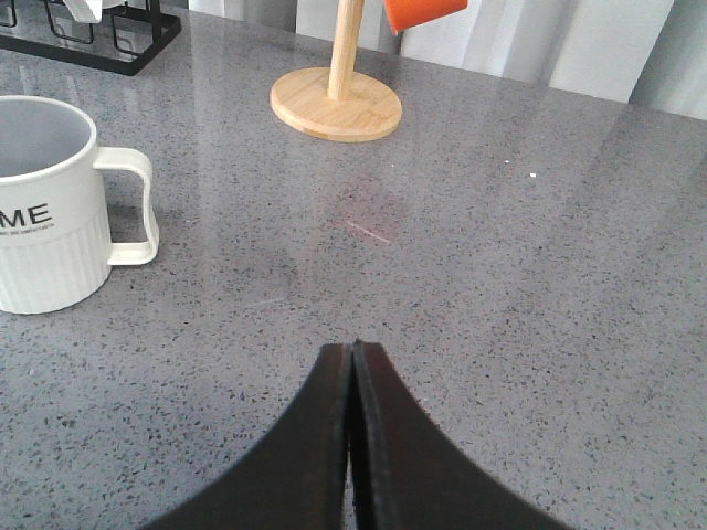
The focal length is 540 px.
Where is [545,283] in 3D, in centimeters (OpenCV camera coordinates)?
(14.6, 2.3, 40.7)

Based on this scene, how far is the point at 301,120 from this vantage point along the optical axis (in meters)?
0.508

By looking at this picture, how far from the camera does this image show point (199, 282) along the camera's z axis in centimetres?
35.4

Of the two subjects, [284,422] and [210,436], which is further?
[210,436]

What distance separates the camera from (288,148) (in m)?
0.488

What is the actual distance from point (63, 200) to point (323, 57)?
427 millimetres

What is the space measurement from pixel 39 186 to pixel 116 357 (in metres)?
0.100

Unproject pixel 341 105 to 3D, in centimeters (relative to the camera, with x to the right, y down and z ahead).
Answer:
(-0.8, -14.6, 54.2)

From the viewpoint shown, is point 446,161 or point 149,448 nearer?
point 149,448

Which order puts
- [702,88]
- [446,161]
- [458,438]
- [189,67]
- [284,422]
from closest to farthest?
[284,422] < [458,438] < [446,161] < [189,67] < [702,88]

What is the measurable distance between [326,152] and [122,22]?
312 millimetres

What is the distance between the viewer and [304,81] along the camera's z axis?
56.7 cm

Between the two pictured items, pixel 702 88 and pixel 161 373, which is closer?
pixel 161 373

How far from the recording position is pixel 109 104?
0.492 m

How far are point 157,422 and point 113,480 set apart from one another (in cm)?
3.3

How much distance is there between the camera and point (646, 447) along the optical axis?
1.034ft

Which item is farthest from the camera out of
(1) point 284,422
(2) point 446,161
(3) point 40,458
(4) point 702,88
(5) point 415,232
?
(4) point 702,88

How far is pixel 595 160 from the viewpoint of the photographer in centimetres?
55.8

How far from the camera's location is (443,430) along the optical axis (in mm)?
302

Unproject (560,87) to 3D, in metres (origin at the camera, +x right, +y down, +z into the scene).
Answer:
(0.260, -0.203, 0.677)

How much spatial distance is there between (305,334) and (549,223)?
0.248m

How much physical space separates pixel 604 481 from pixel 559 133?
1.307ft

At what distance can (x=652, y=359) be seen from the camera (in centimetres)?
36.7
